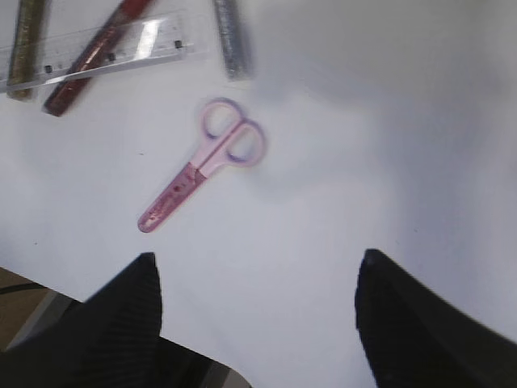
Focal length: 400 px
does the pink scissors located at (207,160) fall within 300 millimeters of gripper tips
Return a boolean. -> True
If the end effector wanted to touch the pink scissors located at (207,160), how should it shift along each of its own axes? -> Left by 33 millimeters; down by 36 millimeters; forward by 174 millimeters
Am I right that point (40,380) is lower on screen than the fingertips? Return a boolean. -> True
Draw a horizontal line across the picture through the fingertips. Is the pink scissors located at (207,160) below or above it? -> Above
